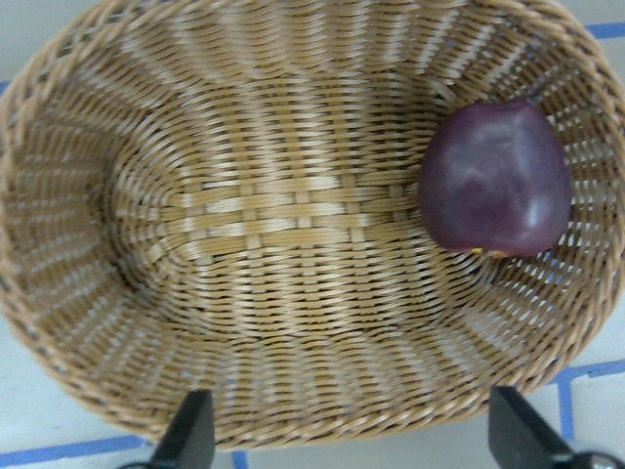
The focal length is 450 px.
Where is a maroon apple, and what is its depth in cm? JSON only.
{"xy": [495, 188], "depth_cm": 22.8}
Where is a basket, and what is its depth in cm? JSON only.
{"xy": [211, 230], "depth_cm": 28.7}
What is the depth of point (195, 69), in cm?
26.4
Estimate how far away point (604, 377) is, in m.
0.333
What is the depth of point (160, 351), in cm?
27.0
